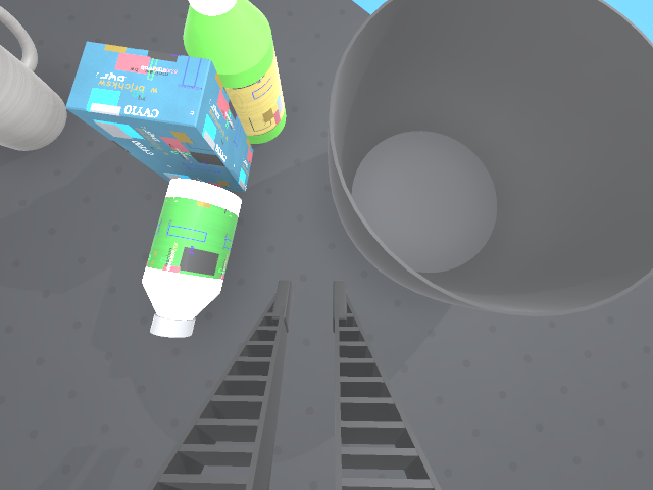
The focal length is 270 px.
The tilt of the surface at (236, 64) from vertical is 34°.
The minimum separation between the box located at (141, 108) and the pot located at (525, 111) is 76mm.
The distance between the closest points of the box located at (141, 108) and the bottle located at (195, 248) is 13mm.
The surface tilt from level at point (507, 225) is 62°.
